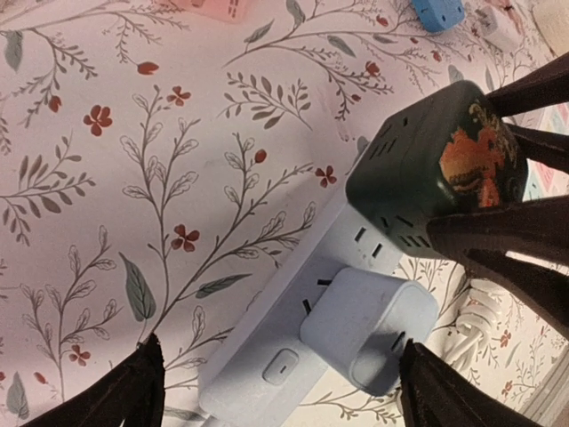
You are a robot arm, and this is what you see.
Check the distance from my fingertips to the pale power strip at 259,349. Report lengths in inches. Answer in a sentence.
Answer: The gap from the gripper tips to the pale power strip at 259,349 is around 1.2 in.
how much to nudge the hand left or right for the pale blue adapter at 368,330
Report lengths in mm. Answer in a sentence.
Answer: The horizontal offset in the image from the tool tip to the pale blue adapter at 368,330 is 28 mm to the right.
